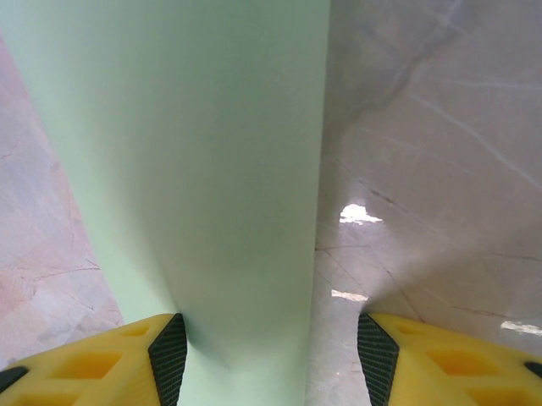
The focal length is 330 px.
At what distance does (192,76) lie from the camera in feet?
0.23

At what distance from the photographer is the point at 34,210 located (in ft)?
0.44

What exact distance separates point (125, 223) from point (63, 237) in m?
0.05

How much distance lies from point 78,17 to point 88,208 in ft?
0.21

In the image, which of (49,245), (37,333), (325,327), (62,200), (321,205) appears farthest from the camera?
(37,333)

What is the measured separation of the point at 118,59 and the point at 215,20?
0.03 meters

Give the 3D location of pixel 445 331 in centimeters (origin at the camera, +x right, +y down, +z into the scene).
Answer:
(4.0, 2.9, 7.4)

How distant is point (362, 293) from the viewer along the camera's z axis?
0.282ft

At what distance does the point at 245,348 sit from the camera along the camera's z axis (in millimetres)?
115

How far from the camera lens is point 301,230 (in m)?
0.08

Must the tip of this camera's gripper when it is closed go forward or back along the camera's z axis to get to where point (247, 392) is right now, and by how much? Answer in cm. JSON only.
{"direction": "forward", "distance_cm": 3.7}

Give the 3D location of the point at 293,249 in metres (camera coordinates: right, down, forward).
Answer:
(0.007, 0.012, 0.087)

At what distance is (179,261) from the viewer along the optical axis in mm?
106

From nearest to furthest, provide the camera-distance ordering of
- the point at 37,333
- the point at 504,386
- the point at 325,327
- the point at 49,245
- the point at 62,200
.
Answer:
the point at 504,386, the point at 325,327, the point at 62,200, the point at 49,245, the point at 37,333

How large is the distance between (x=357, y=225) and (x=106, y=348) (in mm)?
61

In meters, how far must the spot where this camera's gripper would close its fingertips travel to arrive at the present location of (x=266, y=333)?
0.02

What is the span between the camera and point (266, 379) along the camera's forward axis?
123mm

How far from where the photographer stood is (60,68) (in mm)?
85

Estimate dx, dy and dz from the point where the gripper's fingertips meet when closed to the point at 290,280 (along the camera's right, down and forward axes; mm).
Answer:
(5, -14, 0)

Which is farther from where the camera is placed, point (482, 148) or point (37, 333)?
point (37, 333)

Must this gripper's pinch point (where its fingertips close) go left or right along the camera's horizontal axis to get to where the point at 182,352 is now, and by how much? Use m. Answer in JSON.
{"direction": "left", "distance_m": 0.025}

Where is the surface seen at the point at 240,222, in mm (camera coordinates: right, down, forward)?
(-7, 5, 87)

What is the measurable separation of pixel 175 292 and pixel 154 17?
0.08 m

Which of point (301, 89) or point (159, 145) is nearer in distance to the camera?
point (301, 89)

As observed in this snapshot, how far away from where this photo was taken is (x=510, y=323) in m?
0.07

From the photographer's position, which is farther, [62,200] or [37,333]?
[37,333]

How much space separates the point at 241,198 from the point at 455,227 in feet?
0.16
